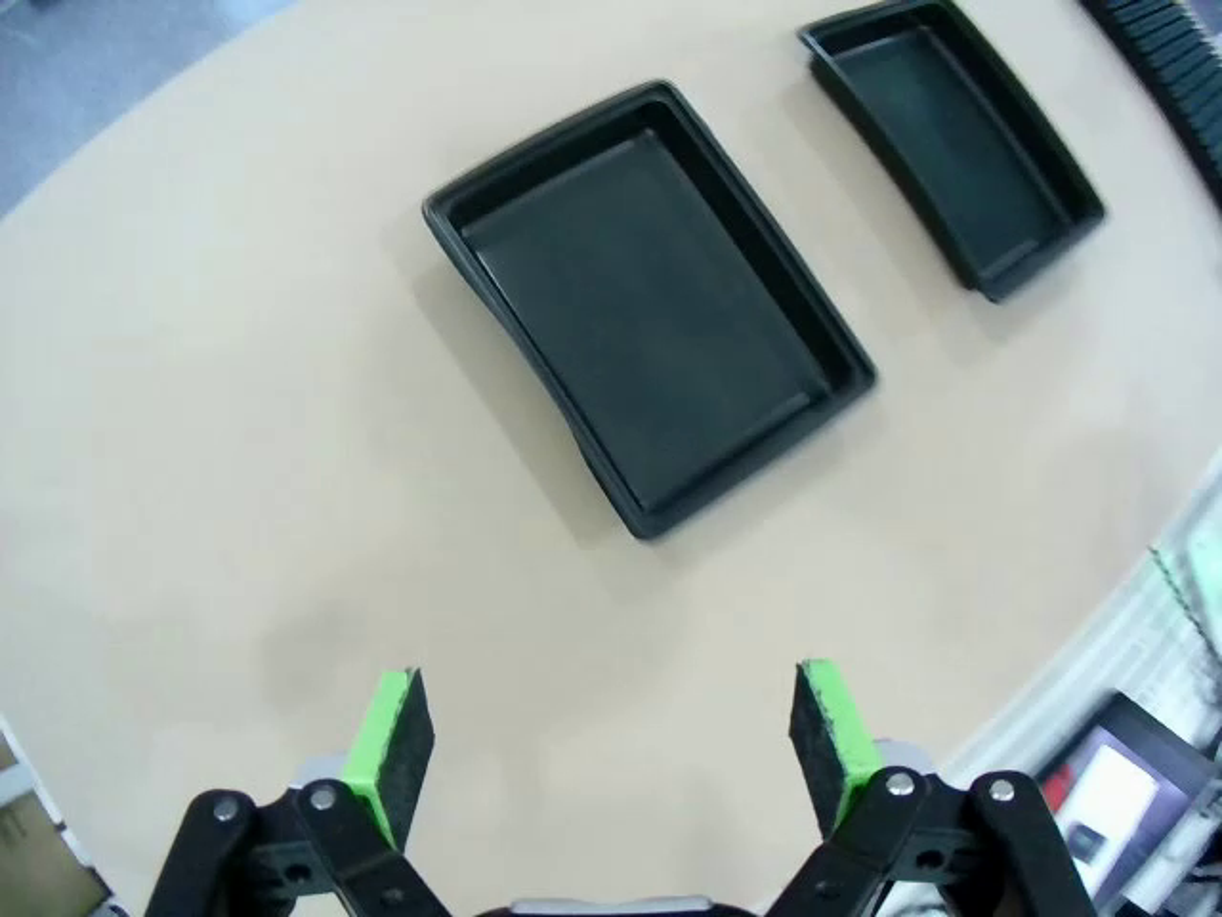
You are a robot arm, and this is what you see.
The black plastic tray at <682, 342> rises 28 mm from the table.
